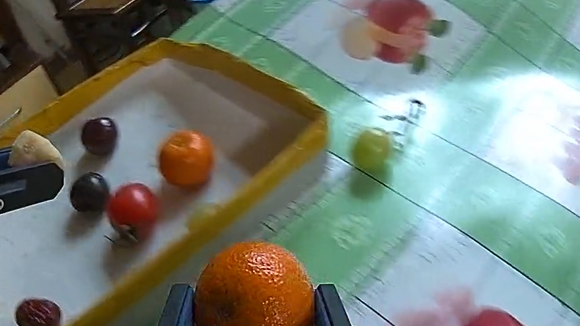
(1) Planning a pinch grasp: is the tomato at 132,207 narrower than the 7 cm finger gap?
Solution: Yes
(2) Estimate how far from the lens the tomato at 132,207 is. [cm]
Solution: Around 23.3 cm
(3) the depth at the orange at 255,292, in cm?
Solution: Around 10.5 cm
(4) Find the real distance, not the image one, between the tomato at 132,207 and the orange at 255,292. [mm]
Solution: Around 146 mm
